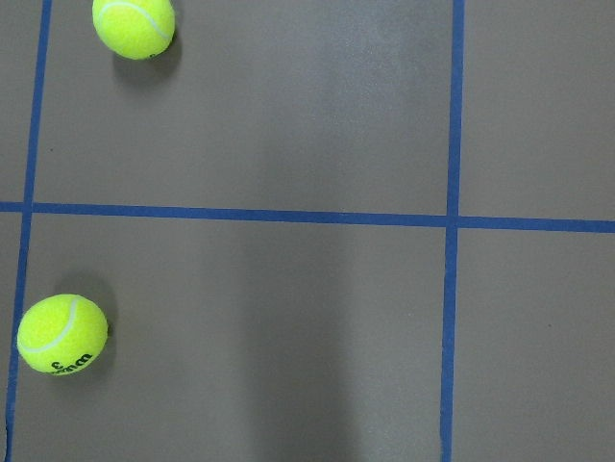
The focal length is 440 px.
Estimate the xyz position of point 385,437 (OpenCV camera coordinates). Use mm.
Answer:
(68, 181, 385)

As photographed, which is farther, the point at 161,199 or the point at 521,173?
the point at 161,199

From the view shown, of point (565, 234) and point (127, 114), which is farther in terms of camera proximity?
point (127, 114)

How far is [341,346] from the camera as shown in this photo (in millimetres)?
393

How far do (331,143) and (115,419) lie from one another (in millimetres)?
325

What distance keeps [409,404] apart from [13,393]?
375 millimetres

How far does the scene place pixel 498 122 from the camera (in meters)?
0.386

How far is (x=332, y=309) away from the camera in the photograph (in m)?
0.396

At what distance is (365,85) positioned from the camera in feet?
1.319

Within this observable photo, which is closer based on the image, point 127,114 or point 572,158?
point 572,158

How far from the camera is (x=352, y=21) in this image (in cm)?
40.6

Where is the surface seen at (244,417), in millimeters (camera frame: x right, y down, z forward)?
(-57, 169, 400)

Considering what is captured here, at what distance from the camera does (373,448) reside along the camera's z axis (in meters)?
0.386

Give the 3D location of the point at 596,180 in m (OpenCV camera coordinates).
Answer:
(0.244, -0.041, 0.374)

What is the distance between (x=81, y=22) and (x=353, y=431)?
0.468 metres

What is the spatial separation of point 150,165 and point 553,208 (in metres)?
0.365

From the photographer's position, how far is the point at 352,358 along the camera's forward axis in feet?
1.285

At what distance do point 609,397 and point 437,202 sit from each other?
21.3cm

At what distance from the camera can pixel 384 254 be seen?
392 millimetres

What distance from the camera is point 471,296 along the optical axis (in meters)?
0.382

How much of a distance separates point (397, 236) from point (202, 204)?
0.182 m
